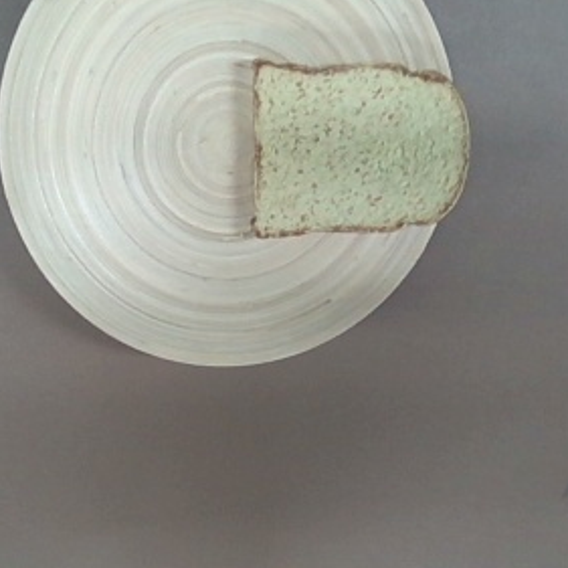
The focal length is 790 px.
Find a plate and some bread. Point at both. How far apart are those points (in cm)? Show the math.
Plate: at (126, 114), depth ≈ 50.8 cm
Bread: at (360, 144), depth ≈ 52.0 cm
Offset in the image plane ≈ 15.5 cm
Depth offset = 52.0 − 50.8 = 1.2 cm
Total distance = √(offset in the image plane² + depth offset²) = √(15.5² + 1.2²) = 15.5 cm
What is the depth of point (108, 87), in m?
0.497
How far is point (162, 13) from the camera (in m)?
0.489
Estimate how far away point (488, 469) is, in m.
0.683
